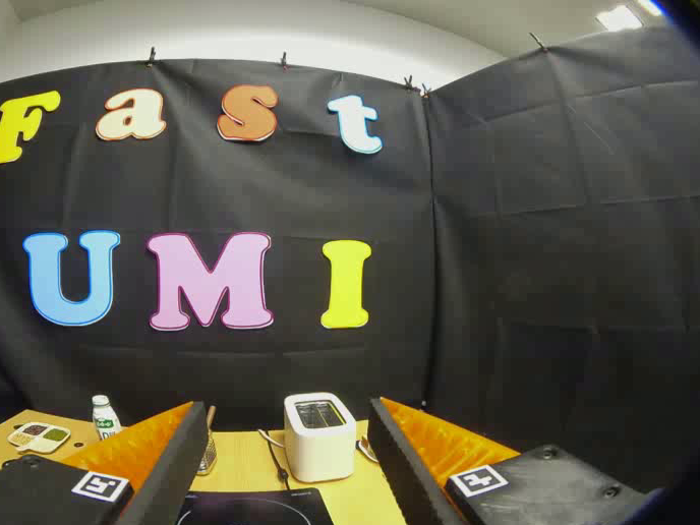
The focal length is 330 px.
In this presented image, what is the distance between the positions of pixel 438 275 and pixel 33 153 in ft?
5.038

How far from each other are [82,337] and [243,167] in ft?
2.646

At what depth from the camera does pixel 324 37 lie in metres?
1.293

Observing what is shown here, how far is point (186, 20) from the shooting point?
93.6 centimetres

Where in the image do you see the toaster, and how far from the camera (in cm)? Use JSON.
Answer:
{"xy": [319, 436], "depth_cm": 51.2}

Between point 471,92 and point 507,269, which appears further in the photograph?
point 471,92

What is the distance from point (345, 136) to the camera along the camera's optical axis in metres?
1.130

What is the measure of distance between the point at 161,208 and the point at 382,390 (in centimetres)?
100.7

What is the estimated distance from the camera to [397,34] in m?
1.514

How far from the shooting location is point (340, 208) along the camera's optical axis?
3.539ft

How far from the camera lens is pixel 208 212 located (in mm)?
909

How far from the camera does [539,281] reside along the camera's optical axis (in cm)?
86.3

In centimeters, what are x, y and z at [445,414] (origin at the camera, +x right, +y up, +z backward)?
(37.0, -61.1, -103.2)

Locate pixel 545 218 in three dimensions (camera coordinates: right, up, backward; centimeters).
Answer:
(61.0, 14.7, -86.6)

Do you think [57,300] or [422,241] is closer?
[57,300]

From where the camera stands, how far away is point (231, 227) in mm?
933

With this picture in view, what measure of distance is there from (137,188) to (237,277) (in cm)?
45.3

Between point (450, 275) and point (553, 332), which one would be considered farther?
point (450, 275)
